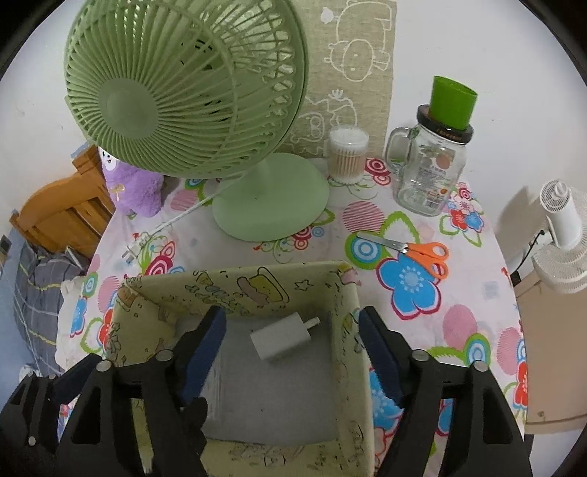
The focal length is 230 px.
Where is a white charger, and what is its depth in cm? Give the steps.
Pixel: (288, 333)
Endpoints: (280, 319), (294, 348)
Apparent size = √((294 - 280)² + (348 - 319)²) = 32 px
Actual size ≈ 2.7 cm
Depth = focal length × actual size / apparent size = 230 × 2.7 / 32 = 19.4 cm
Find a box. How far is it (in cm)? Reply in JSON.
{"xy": [149, 305], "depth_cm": 18.2}
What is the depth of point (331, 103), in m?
0.29
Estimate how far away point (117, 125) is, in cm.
10.2
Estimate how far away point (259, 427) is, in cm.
16.5
